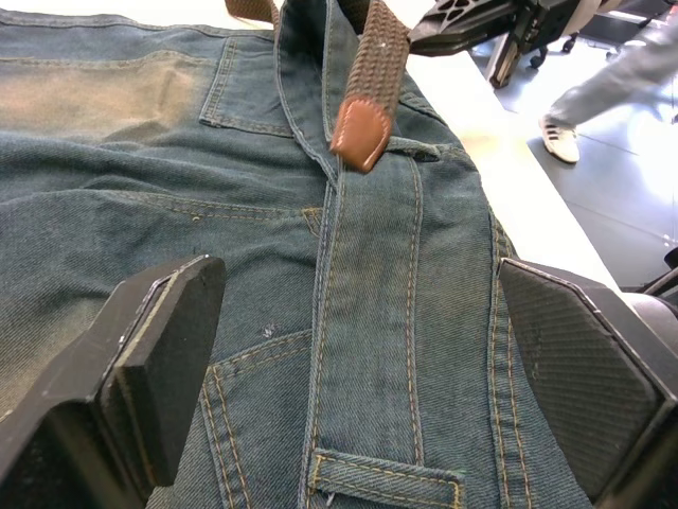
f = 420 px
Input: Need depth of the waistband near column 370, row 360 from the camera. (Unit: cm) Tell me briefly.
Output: Maybe 18.2 centimetres.
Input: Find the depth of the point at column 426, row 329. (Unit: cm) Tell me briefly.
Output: Roughly 19.4 centimetres from the viewpoint.
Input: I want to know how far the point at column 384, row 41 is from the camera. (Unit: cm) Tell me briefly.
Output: Around 23.4 centimetres.
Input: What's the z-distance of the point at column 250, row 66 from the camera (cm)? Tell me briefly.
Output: 35.2 centimetres.
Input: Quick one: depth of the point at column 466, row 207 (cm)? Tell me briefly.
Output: The point at column 466, row 207 sits about 25.4 centimetres away.
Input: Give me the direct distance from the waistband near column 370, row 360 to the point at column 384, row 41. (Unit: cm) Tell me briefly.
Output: About 17.4 centimetres, straight-line.
